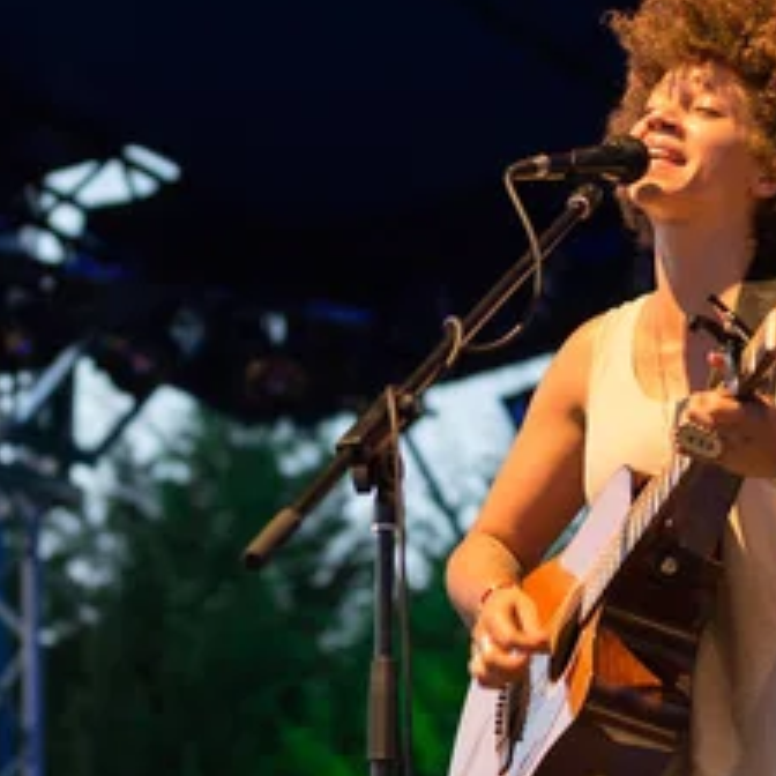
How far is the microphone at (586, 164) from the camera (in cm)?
277.0
